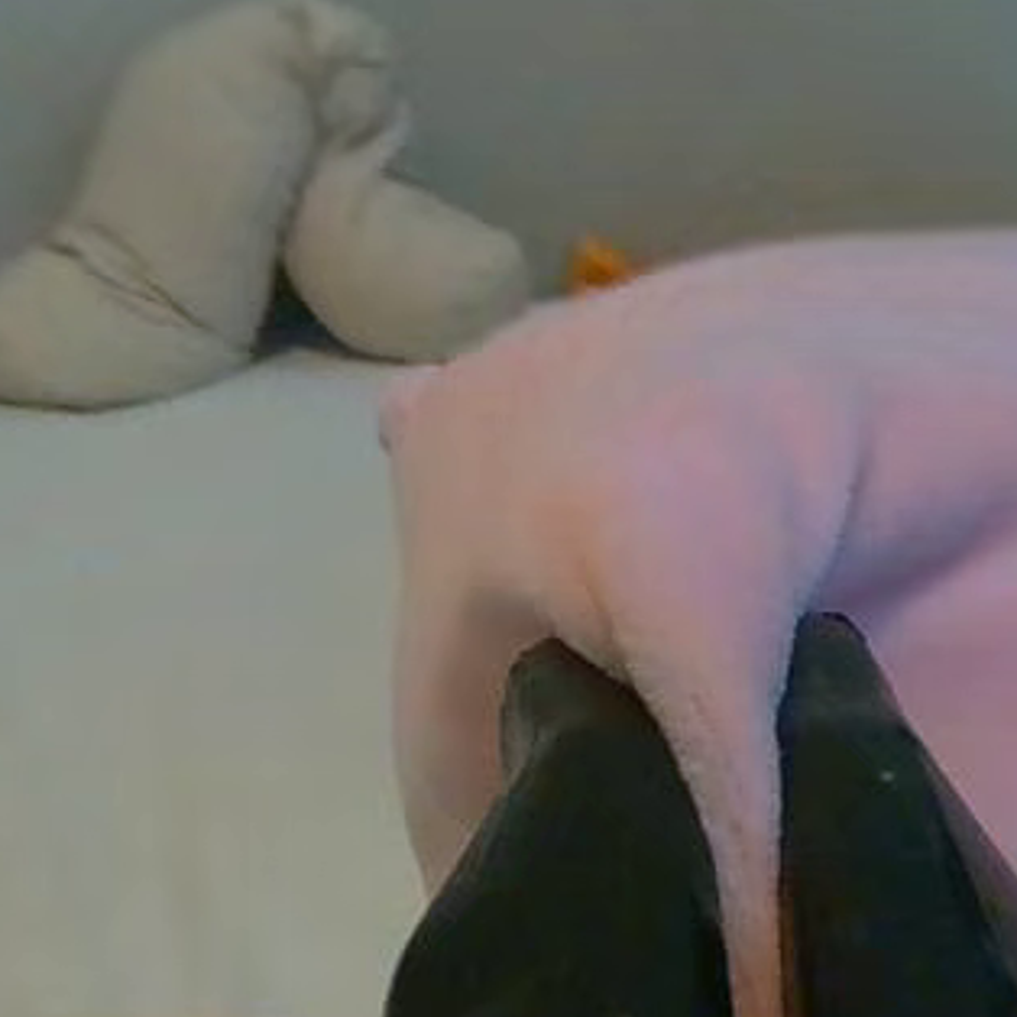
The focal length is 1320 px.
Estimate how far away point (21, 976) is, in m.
0.47
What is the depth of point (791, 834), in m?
0.07
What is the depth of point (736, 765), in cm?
6.9
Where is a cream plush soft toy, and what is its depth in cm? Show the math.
Position in the image: (251, 137)
Edges: (194, 25), (243, 361)
Size in pixels = √((243 − 194)² + (361 − 25)²) = 340 px
Real size ≈ 25.9 cm
Depth = focal length × real size ÷ size in pixels = 1320 × 25.9 ÷ 340 = 100.6 cm
